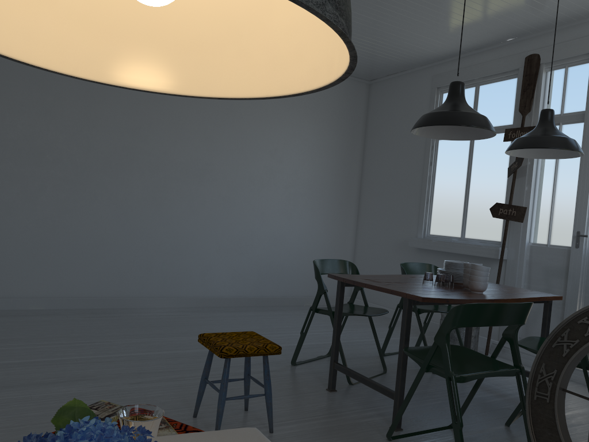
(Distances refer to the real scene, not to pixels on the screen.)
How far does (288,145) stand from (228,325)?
2944mm

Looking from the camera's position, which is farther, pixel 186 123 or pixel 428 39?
pixel 186 123

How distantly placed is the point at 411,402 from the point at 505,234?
258cm

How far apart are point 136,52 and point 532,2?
5.18 meters

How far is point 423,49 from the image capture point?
261 inches

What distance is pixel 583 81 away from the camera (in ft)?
17.5

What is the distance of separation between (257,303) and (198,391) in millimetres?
4232

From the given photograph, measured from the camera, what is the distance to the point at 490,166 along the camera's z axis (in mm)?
6273

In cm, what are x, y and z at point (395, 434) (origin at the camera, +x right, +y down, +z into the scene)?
(66, 134, 335)

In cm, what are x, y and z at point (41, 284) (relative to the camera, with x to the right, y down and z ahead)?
(-302, 65, 608)

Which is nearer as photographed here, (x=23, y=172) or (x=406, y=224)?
(x=23, y=172)

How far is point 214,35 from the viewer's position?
0.99 meters

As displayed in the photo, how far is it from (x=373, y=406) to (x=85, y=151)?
4.57 meters

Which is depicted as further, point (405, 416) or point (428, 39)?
point (428, 39)

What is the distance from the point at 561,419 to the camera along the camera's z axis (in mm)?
2695

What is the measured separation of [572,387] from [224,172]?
16.0 feet

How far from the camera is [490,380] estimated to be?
4.77 m

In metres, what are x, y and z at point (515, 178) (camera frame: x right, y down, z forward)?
(2.48, -0.58, 5.72)

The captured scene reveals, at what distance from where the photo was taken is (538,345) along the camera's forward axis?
3.77 metres

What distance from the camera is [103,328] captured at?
544cm

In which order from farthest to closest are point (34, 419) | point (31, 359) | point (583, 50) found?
1. point (583, 50)
2. point (31, 359)
3. point (34, 419)

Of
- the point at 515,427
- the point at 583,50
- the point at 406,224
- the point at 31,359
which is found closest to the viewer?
the point at 515,427

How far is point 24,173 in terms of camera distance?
5916mm
